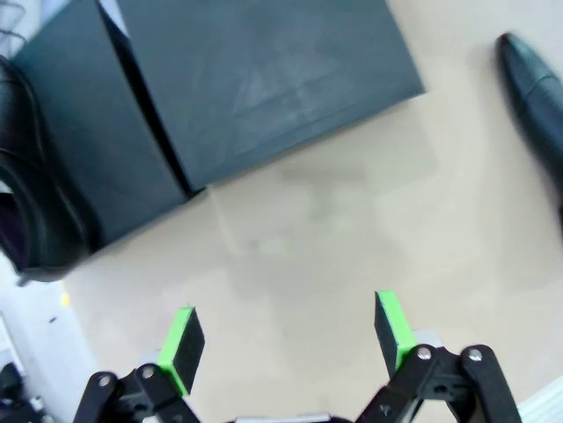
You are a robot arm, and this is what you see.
Estimate the real-world distance between the spot at pixel (393, 171) and the spot at pixel (354, 36). 0.134 meters
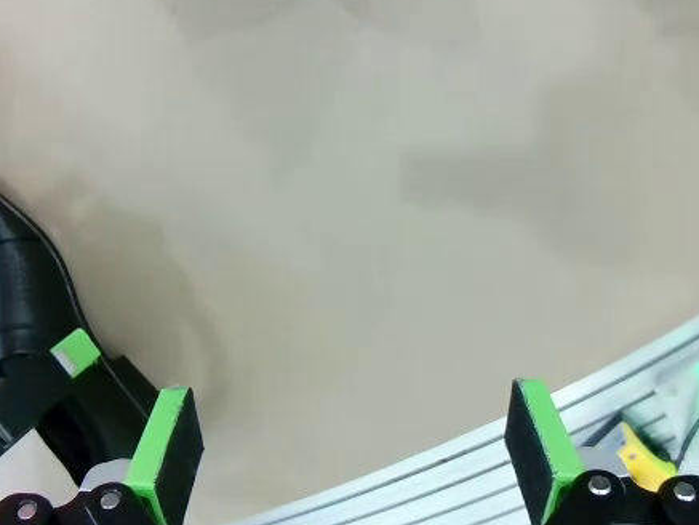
Estimate the real-world distance between the spot at pixel (506, 394) and the spot at pixel (8, 237). 0.382 meters
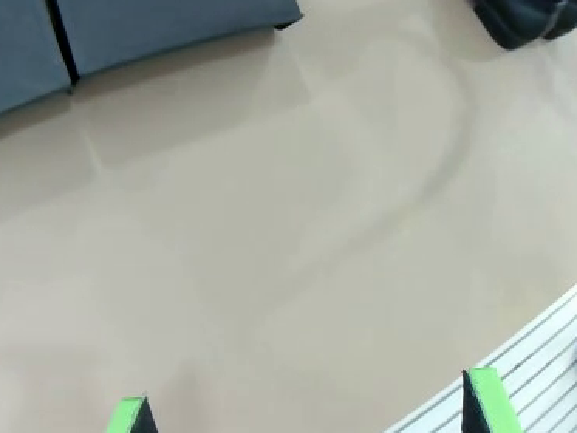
Estimate the real-world distance between the spot at pixel (313, 248) and the spot at pixel (313, 413). 0.153 meters
